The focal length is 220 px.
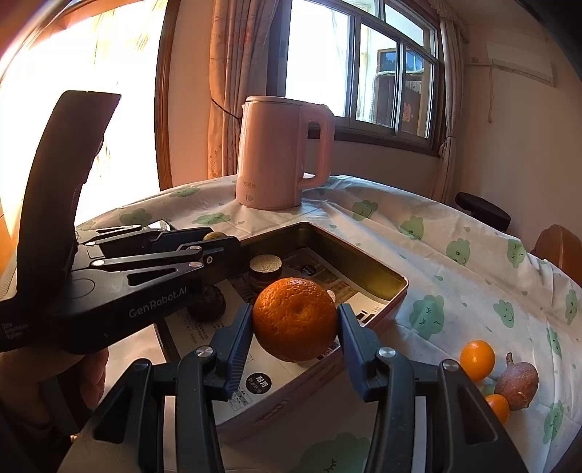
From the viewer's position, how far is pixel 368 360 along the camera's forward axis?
70 mm

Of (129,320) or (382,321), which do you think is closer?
(129,320)

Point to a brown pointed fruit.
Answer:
[517,380]

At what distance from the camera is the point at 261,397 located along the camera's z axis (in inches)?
5.18

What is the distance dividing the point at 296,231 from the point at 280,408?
20.1cm

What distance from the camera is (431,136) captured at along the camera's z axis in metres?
1.674

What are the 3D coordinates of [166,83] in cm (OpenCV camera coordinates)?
(-56.2, -74.3, 66.2)

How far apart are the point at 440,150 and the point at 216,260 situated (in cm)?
239.2

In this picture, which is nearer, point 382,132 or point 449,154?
point 382,132

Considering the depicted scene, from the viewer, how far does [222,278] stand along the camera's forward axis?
234 millimetres

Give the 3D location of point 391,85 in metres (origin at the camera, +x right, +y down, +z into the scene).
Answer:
(0.788, -1.325, 1.300)

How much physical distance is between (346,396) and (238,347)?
0.347ft

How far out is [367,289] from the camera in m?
0.231

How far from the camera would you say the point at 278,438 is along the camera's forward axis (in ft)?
0.350

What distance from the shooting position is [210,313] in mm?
180

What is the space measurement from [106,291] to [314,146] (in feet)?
4.271

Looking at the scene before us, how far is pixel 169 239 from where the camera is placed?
152mm
